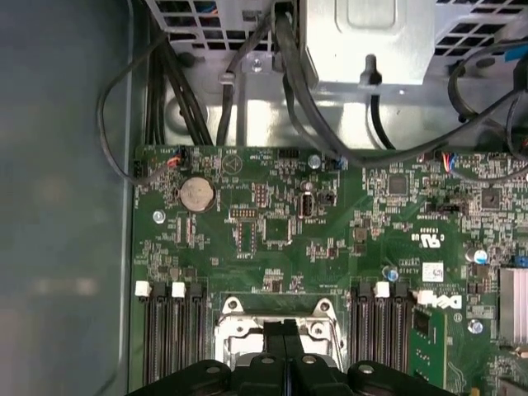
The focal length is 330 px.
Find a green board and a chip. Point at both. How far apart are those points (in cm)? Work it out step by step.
Green board: pixel (281, 234), depth ≈ 20.0 cm
Chip: pixel (490, 194), depth ≈ 20.1 cm
Gap across the image ≈ 13.2 cm
Depth gap = 20.1 − 20.0 = 0.1 cm
Distance = √(gap across the image² + depth gap²) = √(13.2² + 0.1²) = 13.2 cm
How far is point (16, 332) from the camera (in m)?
0.110
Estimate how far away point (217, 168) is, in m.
0.202
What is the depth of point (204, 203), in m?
0.195
